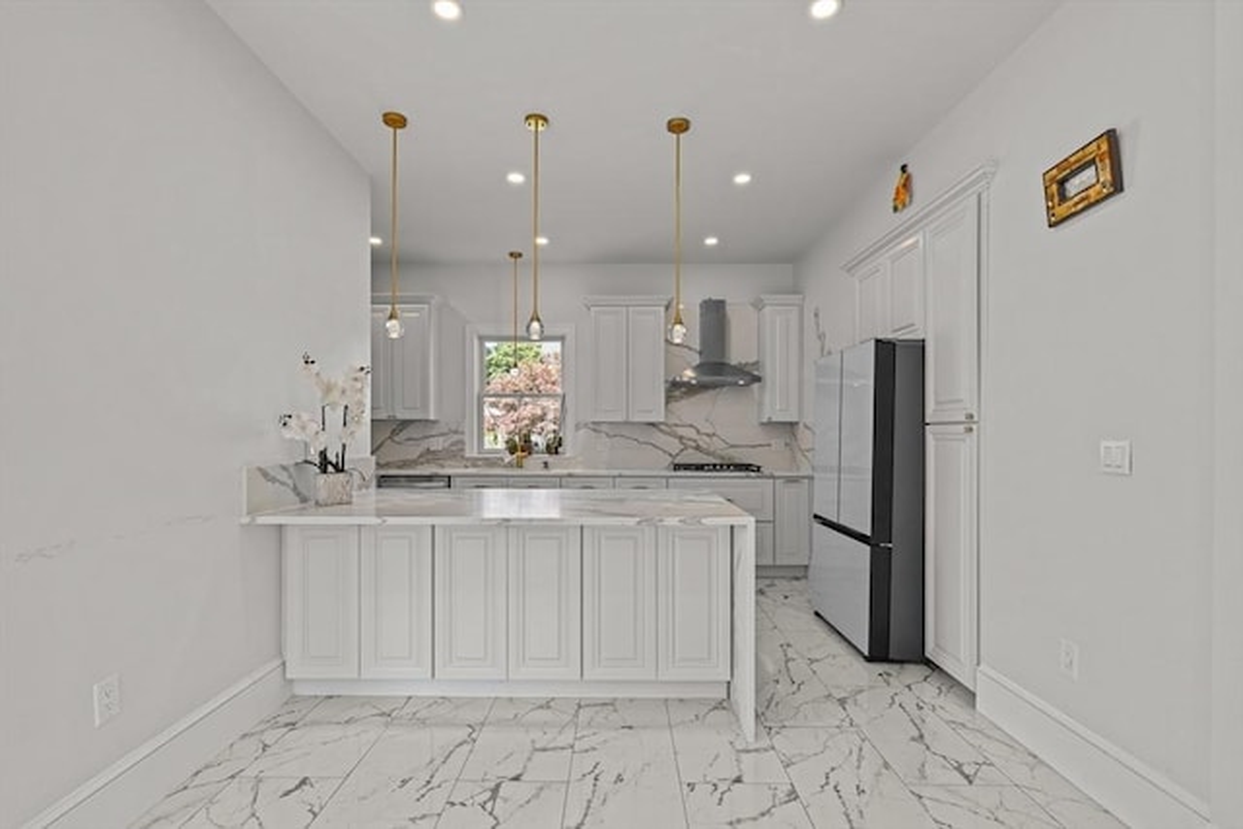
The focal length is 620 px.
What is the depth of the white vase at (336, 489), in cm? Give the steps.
Edges: (314, 488), (353, 488)
True span ≈ 17.7 cm
Span in pixels = 353 - 314 = 39 px
Distance from the camera = focal length · true span / span in pixels = 620 · 17.7 / 39 = 281.4 cm
